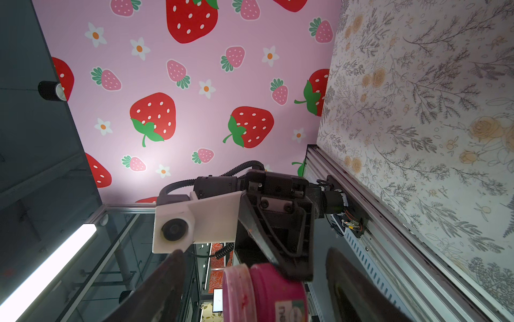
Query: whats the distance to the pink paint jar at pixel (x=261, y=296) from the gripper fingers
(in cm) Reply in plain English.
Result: The distance separating the pink paint jar at pixel (x=261, y=296) from the fingertips is 1.5 centimetres.
